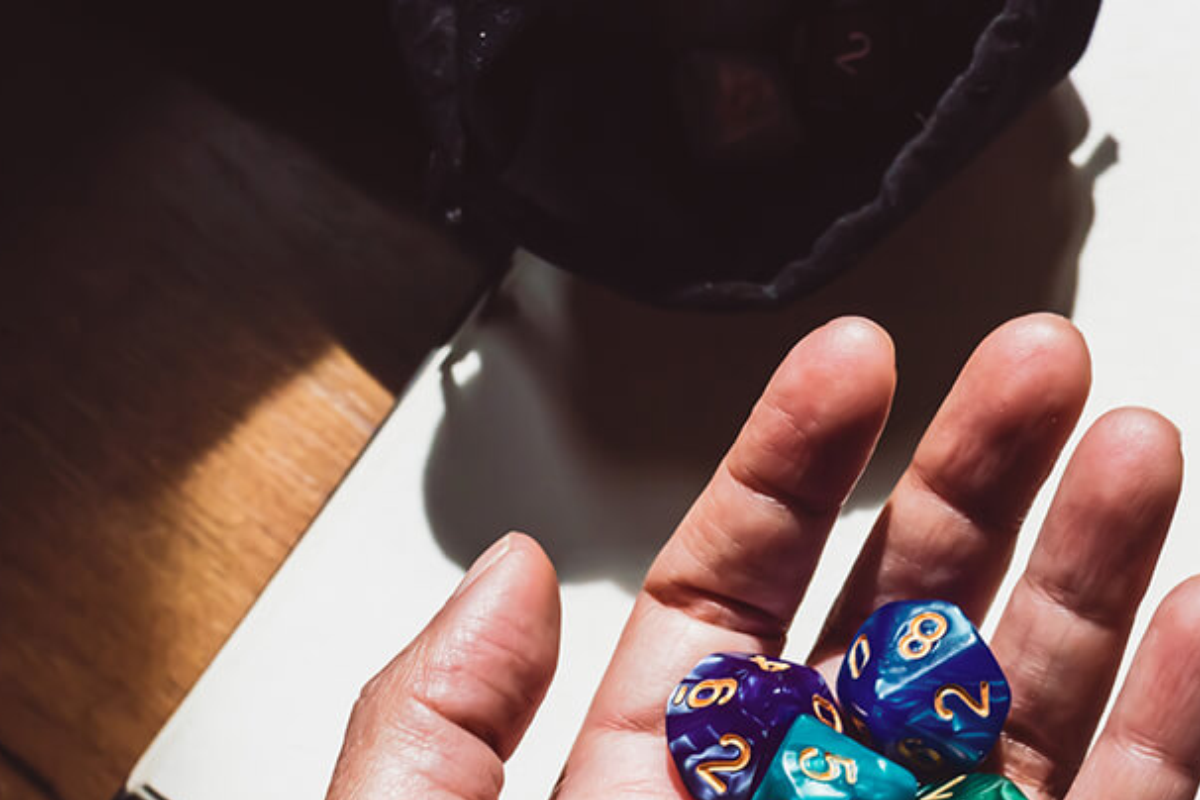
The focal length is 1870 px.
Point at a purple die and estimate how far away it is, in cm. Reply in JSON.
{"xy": [739, 723], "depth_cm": 18.8}
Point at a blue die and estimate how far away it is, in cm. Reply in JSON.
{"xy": [923, 690], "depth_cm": 19.1}
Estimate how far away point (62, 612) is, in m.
0.238
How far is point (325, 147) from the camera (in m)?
0.253
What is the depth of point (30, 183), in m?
0.253
